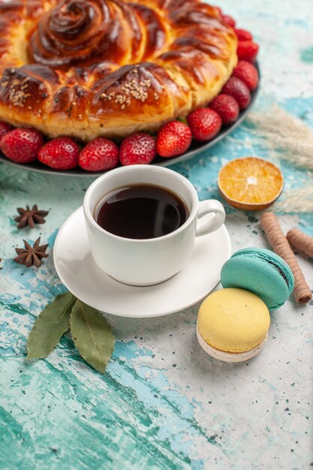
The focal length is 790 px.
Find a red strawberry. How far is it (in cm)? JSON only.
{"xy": [60, 154], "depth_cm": 71.6}
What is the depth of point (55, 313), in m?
0.624
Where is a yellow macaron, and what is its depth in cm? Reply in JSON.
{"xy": [233, 324], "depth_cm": 57.4}
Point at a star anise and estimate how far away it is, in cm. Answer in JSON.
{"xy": [31, 254], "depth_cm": 67.1}
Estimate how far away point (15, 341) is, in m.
0.616
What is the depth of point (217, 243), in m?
0.645
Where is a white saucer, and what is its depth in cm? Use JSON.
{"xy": [131, 296], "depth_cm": 61.0}
